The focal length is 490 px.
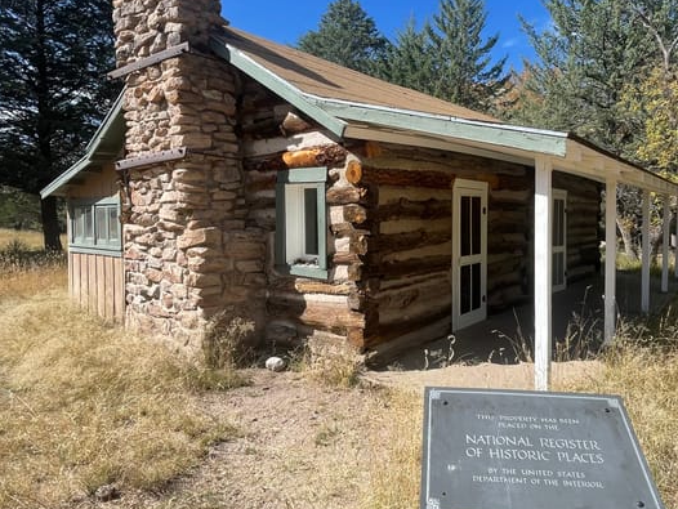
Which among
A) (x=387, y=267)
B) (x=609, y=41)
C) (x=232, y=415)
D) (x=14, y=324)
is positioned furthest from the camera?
(x=609, y=41)

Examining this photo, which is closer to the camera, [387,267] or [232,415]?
[232,415]

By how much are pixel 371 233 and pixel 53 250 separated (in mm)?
16335

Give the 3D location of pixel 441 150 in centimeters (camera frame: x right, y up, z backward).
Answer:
(150, 150, -674)

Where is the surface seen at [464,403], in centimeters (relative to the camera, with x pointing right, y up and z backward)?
(61, -71, -228)

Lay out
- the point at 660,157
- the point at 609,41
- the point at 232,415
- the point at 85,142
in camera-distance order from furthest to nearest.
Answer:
the point at 85,142, the point at 609,41, the point at 660,157, the point at 232,415

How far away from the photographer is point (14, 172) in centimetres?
2083

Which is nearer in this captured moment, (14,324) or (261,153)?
(261,153)

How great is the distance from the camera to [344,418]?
16.6ft

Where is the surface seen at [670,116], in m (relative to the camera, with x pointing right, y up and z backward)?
(10.41, 4.33, -13.64)

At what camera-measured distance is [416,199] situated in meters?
6.71

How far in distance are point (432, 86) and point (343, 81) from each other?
67.8ft

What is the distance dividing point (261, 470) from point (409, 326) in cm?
313

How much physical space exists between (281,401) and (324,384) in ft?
1.80

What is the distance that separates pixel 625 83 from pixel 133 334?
1692 centimetres

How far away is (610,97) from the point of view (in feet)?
54.4

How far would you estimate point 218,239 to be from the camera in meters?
7.09

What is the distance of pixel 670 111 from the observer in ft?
44.7

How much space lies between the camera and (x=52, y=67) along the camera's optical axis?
21710mm

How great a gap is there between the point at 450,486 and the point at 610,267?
519 cm

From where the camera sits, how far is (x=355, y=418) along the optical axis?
5029 millimetres

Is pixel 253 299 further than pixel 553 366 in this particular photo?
Yes

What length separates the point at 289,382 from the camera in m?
6.26
